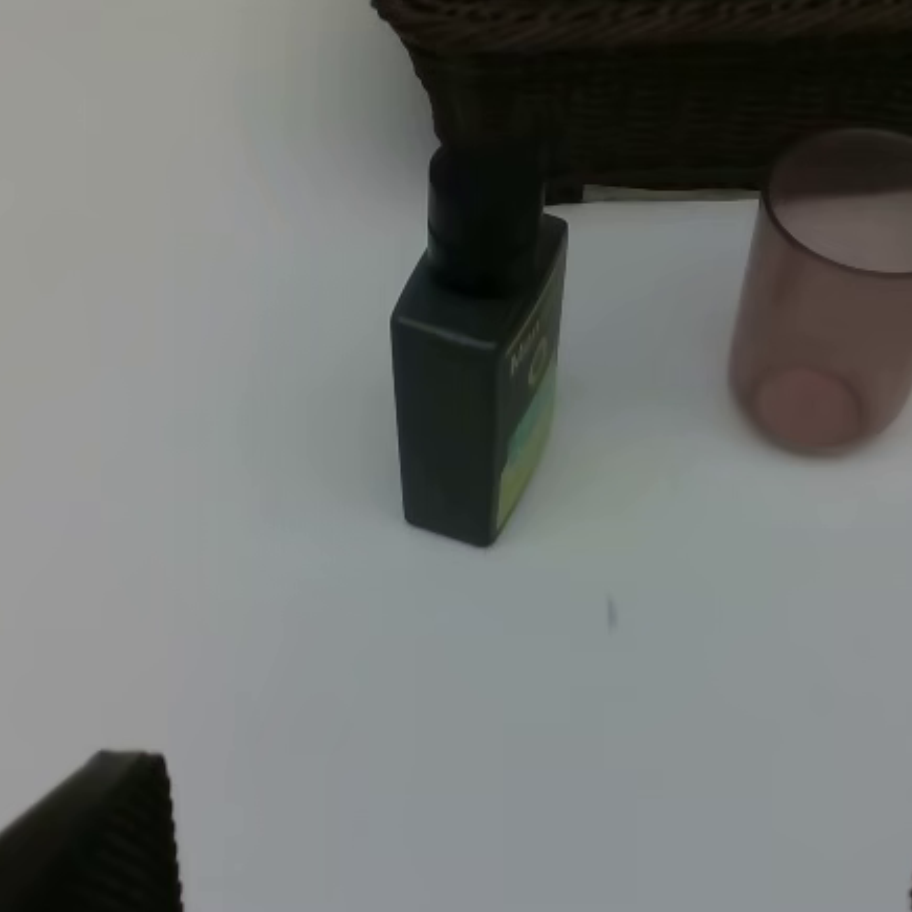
gripper-frame in-plane fingertip move to the brown basket at (x=734, y=59):
Right: 79 mm; up: 32 mm.
the brown basket at (x=734, y=59) forward distance from tips along the gripper's axis:
383 mm.
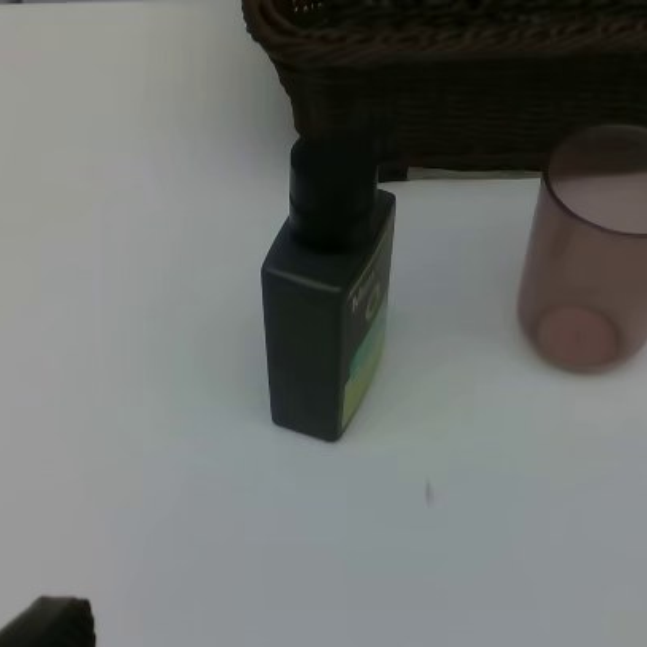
the mauve cup forward distance from tips along the gripper's axis:
266 mm.
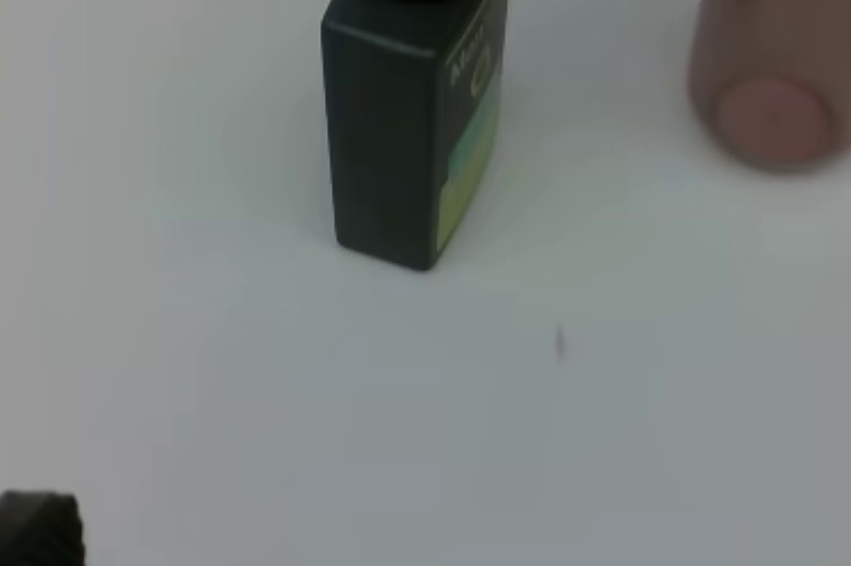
the bottle at (x=417, y=82) forward distance from tips along the gripper's axis:
228 mm.
